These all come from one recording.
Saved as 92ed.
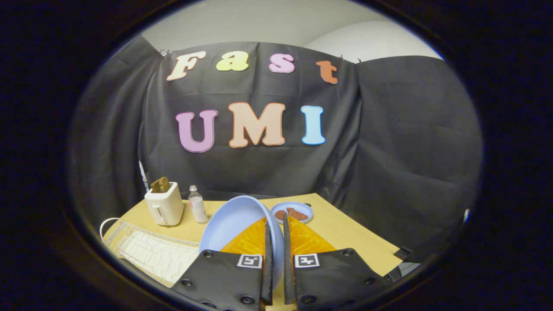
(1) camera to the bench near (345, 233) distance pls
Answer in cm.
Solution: 45.5 centimetres
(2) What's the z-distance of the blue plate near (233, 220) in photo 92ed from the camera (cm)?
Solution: 21.3 centimetres
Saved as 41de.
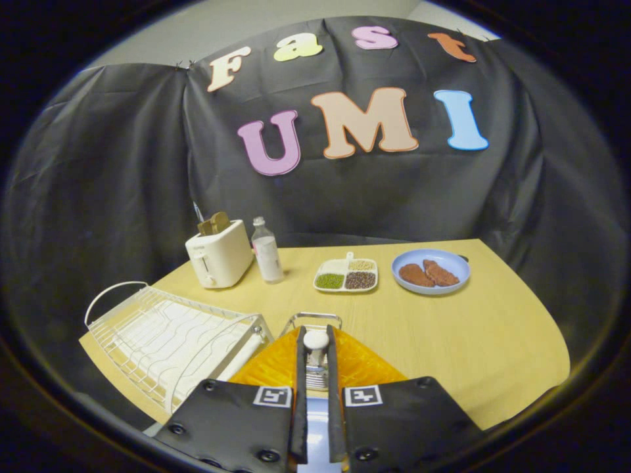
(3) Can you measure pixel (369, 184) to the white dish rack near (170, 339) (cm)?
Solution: 81.3 centimetres
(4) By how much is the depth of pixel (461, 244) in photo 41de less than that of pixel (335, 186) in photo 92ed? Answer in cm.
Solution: 35.5 centimetres
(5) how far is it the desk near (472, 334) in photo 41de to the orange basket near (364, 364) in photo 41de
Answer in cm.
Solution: 32.9 centimetres
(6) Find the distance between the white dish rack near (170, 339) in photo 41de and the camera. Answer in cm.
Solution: 33.6 centimetres
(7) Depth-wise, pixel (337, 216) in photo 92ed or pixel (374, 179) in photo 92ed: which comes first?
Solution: Pixel (337, 216) in photo 92ed
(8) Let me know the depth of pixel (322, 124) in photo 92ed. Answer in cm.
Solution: 92.2 centimetres
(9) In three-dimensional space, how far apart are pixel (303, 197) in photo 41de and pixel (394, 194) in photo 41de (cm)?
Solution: 35.3 centimetres
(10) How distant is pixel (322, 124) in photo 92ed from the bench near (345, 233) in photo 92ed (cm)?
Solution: 78.2 centimetres
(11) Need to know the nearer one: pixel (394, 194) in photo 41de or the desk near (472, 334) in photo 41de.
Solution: The desk near (472, 334) in photo 41de
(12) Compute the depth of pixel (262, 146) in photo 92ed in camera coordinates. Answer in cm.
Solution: 86.9 centimetres
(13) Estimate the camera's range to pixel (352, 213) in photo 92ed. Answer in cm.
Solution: 95.3 centimetres
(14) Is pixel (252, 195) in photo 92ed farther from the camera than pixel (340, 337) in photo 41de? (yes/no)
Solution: Yes
